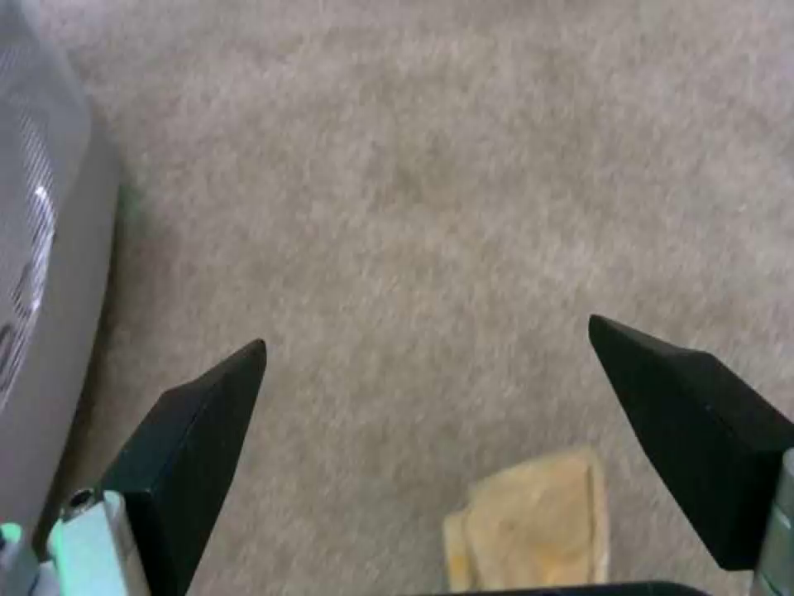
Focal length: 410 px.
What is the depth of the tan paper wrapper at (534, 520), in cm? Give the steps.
Real span ≈ 7.5 cm
Endpoints: (442, 529), (608, 513)
Span in the image = √((608 - 442)² + (529 - 513)²) = 167 px
Distance = focal length × real span / span in the image = 410 × 7.5 / 167 = 18.4 cm
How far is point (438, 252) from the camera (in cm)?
27.0
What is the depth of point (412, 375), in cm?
23.7
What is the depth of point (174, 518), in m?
0.078
